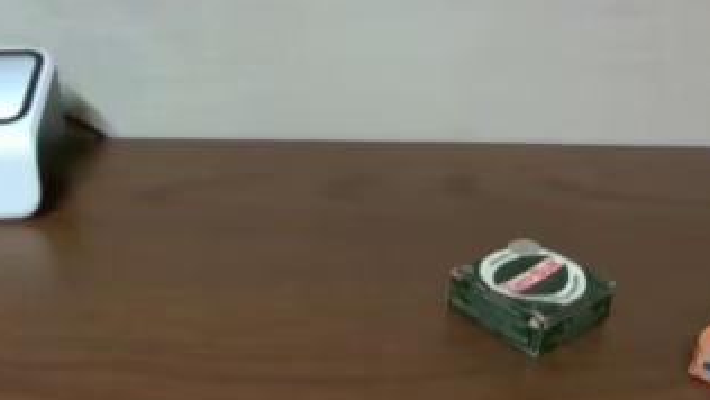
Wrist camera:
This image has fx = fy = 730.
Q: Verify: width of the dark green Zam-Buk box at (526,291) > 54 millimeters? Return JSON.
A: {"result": true}
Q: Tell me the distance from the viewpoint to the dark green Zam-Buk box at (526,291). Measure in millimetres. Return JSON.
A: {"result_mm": 386}
